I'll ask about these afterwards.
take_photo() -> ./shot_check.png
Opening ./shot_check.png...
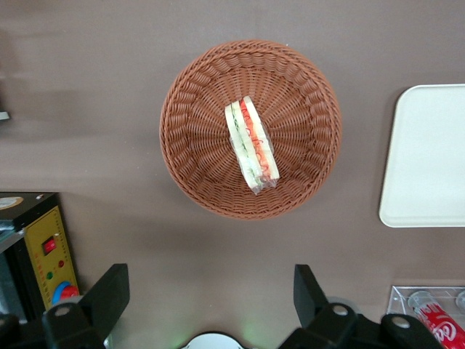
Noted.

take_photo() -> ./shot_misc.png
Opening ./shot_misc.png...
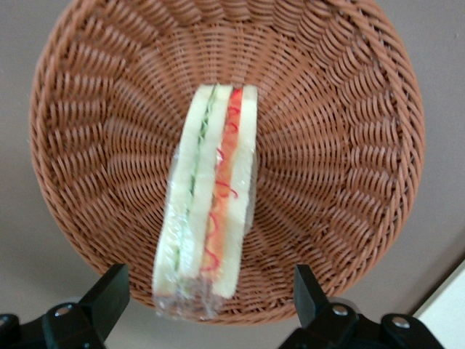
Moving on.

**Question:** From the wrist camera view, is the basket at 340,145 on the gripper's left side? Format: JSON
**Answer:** {"estimate": false}

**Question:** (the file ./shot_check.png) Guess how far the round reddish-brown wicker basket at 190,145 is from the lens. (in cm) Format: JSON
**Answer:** {"estimate_cm": 50.8}

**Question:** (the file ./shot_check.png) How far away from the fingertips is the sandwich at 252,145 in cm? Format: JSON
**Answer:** {"estimate_cm": 27.6}

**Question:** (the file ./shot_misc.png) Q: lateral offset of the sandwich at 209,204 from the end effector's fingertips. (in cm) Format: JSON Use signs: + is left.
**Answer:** {"left_cm": 0.3}

